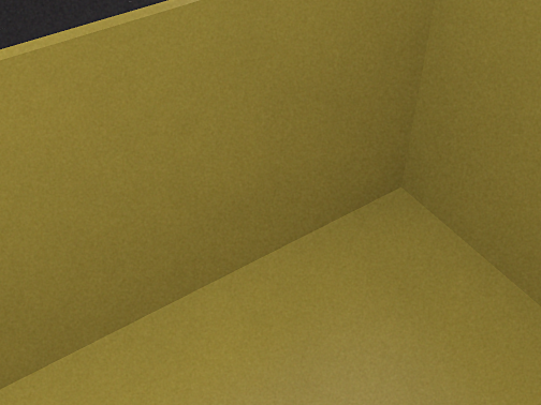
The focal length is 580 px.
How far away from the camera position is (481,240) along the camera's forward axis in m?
0.440

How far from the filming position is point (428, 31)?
39.9 centimetres

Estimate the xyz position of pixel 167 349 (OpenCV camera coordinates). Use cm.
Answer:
(-7.0, 10.0, 39.8)

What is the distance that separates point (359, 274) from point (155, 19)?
0.244m

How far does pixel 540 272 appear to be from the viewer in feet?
1.313

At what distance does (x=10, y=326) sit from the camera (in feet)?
1.155

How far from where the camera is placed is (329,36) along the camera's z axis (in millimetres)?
351

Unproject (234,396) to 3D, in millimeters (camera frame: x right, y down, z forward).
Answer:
(-23, 124, 372)

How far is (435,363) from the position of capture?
38.4cm

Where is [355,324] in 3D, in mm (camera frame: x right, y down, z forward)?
(60, 85, 408)

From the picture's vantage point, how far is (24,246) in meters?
0.322

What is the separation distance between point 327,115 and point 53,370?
0.821 ft

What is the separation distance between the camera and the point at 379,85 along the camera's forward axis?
1.327 feet

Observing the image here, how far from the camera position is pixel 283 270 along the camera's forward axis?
44.3 centimetres
